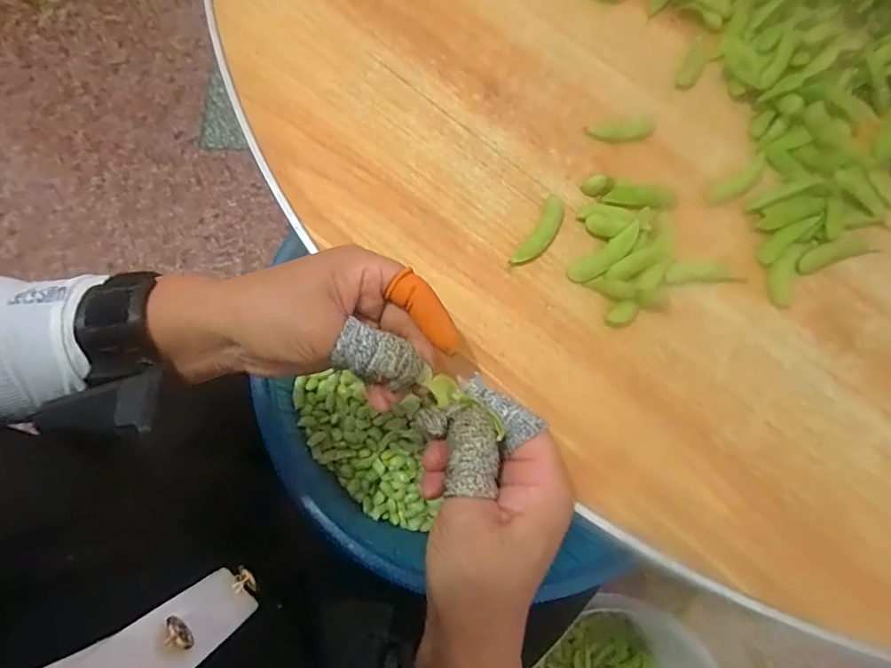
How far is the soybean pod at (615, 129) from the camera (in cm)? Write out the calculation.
Opposite edges: (586, 134), (654, 125)
Physical size ≈ 4.6 cm
Apparent size = √((654 - 586)² + (134 - 125)²) = 69 px
Focal length ≈ 530 px
Depth = focal length × physical size / apparent size = 530 × 4.6 / 69 = 35.3 cm
